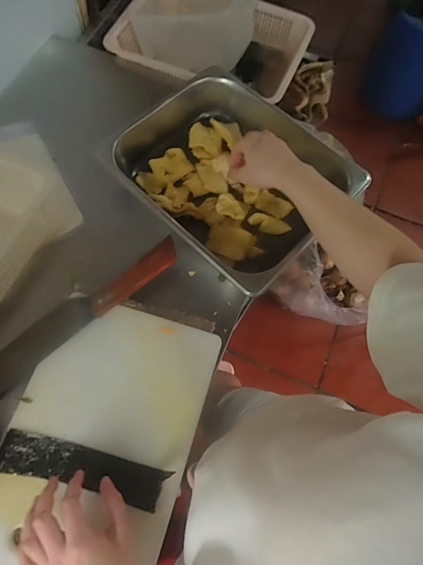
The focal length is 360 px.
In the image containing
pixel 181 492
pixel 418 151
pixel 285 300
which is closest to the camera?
pixel 181 492

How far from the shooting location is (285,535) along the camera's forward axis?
20.4cm

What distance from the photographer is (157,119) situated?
59.9 cm

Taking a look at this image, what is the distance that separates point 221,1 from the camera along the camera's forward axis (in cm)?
66.3

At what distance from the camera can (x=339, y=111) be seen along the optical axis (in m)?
1.85

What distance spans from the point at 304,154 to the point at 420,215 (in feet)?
4.51

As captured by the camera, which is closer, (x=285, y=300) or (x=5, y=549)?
(x=5, y=549)

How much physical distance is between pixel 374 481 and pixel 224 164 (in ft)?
1.59

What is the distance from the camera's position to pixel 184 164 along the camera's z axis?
0.58 meters

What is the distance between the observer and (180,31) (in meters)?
0.72

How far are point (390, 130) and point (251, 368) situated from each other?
4.115 ft

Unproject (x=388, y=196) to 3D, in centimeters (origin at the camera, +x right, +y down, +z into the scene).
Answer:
(83.8, -40.9, 172.0)

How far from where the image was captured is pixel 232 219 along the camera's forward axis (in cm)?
53.8

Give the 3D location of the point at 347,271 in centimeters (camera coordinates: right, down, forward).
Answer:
(15.2, -1.2, 40.7)

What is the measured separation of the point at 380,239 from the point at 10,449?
1.555 feet

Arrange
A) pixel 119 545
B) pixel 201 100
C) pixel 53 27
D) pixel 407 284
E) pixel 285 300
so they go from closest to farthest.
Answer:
pixel 407 284 < pixel 119 545 < pixel 201 100 < pixel 53 27 < pixel 285 300

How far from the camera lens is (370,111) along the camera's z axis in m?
1.72

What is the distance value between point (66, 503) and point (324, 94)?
29.66 inches

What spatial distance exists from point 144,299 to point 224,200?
18.7 centimetres

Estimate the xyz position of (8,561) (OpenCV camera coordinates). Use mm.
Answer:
(-214, 294, 383)

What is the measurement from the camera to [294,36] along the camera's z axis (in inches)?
27.93
